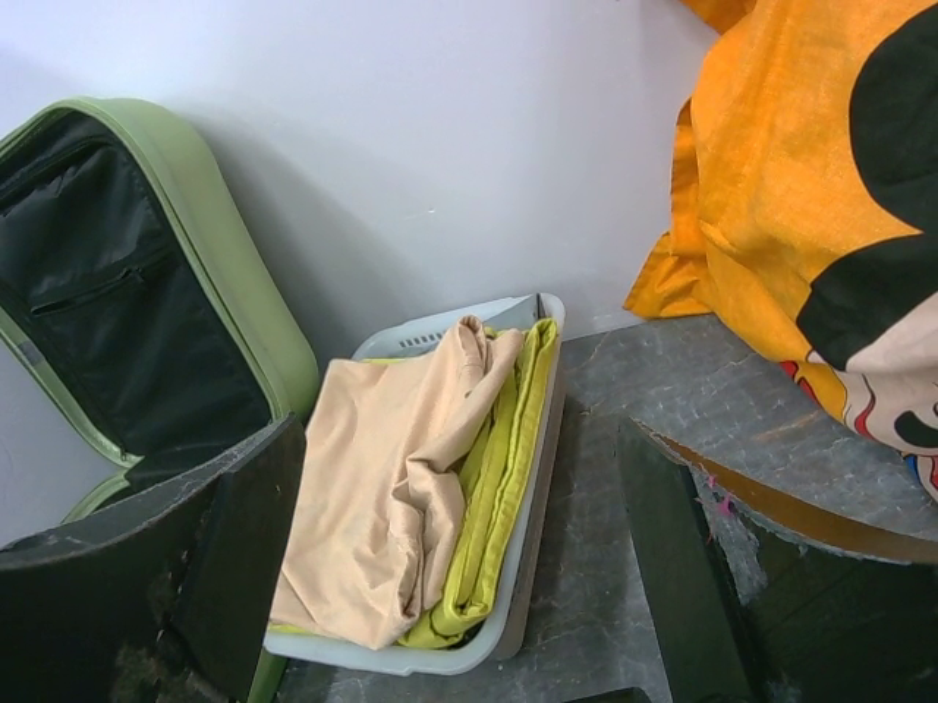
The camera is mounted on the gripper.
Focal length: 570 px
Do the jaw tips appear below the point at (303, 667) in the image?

No.

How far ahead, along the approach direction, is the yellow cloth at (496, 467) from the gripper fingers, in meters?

0.128m forward.

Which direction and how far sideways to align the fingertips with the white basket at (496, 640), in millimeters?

Close to 21mm right.

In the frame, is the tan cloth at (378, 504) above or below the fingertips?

The tan cloth at (378, 504) appears below the fingertips in the frame.

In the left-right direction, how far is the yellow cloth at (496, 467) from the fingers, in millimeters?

25mm right, more or less.

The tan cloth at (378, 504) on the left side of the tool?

yes

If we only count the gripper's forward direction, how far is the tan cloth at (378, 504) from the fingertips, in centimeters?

Looks like 11.7cm.

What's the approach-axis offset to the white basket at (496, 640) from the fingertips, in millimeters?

Around 12mm forward.

